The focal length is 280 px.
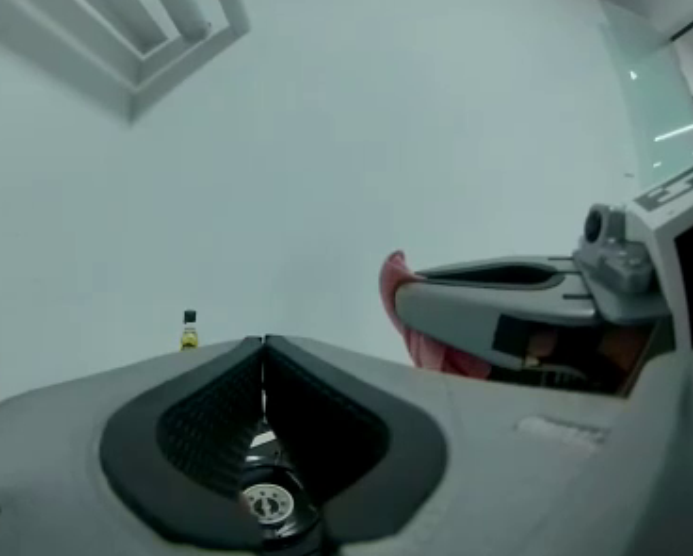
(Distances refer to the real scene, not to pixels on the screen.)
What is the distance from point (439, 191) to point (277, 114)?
679 millimetres

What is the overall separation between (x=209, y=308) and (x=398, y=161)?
897mm

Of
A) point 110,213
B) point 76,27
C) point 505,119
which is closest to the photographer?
point 76,27

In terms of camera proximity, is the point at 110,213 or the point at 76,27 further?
the point at 110,213

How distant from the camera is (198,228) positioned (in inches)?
38.22

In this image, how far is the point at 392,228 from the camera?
3.407ft

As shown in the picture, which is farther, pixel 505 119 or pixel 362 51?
pixel 505 119

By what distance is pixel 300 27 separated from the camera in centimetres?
88.8

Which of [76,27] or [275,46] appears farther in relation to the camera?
[275,46]

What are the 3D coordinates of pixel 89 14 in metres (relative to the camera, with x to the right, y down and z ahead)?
(-0.891, -0.918, 0.454)

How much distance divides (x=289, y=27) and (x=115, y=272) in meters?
1.306

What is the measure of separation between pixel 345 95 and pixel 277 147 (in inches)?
13.35

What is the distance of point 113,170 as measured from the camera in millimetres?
840

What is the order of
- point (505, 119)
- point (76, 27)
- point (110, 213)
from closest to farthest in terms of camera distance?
point (76, 27) → point (110, 213) → point (505, 119)

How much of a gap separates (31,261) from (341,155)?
1.107 meters

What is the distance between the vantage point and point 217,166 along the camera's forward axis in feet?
3.093

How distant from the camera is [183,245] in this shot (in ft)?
3.196

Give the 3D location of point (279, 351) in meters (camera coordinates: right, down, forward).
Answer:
(-0.023, 0.027, 0.102)

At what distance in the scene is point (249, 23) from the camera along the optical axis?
84.0 cm

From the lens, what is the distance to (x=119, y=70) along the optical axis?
2.356 ft

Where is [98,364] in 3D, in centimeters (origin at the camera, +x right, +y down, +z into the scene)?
(-93.3, 41.4, 88.5)

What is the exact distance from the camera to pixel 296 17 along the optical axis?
87.9cm

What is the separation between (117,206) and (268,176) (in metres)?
0.667
